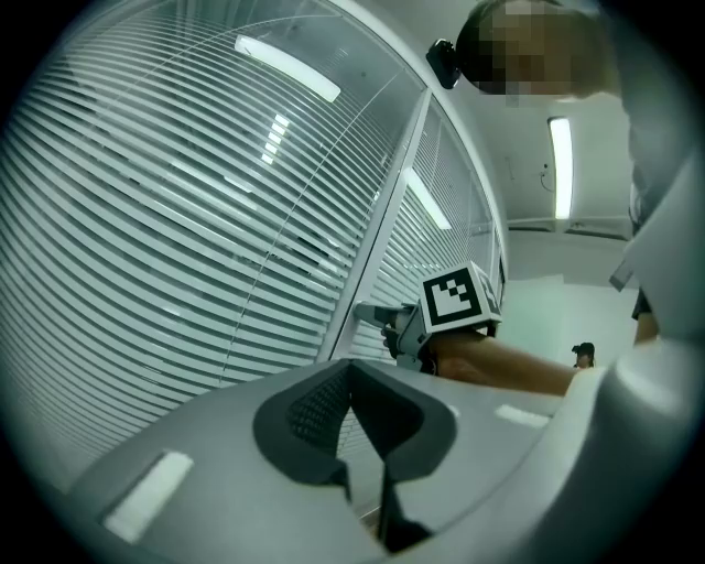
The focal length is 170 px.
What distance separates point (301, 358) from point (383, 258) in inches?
11.04

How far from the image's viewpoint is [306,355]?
0.28 metres

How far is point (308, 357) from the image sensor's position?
28.0 centimetres

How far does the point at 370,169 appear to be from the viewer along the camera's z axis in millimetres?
349

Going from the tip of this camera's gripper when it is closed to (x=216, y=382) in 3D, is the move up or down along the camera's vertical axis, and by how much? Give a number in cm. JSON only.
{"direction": "down", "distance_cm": 10.1}

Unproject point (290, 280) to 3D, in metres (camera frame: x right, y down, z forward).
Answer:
(-0.102, 0.000, 0.261)

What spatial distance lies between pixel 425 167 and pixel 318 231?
0.50 meters

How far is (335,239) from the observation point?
1.007 ft

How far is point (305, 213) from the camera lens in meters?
0.27

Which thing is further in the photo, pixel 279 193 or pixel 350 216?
pixel 350 216

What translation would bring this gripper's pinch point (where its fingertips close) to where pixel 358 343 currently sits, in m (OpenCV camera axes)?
(0.004, 0.086, 0.244)

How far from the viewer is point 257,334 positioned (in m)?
0.23

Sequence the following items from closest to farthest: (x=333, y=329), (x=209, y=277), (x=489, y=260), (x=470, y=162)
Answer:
(x=209, y=277)
(x=333, y=329)
(x=470, y=162)
(x=489, y=260)

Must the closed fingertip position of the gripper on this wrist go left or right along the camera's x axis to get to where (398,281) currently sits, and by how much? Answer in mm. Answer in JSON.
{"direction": "right", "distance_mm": 111}

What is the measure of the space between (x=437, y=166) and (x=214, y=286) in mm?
809

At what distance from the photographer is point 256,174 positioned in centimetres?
21.1

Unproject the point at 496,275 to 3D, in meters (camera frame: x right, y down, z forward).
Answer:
(1.333, -0.039, 1.269)

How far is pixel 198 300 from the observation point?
0.577 feet

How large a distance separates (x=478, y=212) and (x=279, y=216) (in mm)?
1233

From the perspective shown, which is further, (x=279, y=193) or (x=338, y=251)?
(x=338, y=251)

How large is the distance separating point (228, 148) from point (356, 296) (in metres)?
0.33

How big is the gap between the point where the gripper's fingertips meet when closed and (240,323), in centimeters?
20.1

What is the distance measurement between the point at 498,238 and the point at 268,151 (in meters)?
1.93

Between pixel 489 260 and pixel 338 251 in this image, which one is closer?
pixel 338 251

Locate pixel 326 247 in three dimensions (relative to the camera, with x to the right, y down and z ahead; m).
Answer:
(-0.048, -0.060, 0.296)

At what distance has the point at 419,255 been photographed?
48.1cm

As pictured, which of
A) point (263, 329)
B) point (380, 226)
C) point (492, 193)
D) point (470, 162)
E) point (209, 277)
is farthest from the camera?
point (492, 193)
